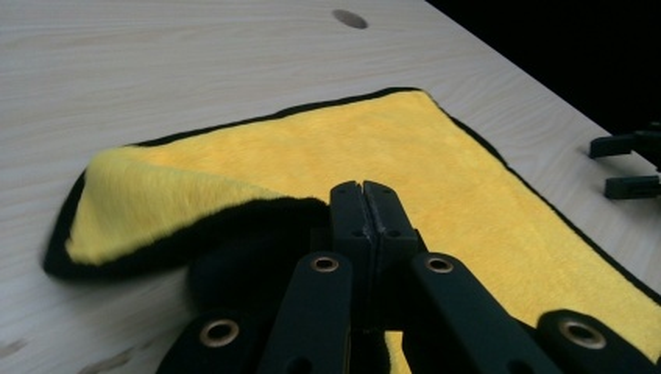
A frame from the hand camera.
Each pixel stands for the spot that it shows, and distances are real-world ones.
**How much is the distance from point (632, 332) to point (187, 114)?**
~0.346 meters

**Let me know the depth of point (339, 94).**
~0.314 meters

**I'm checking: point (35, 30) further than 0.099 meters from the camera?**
Yes

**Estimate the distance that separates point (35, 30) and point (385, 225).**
~0.301 meters

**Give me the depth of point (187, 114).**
~0.235 meters

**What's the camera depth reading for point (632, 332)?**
~0.236 meters

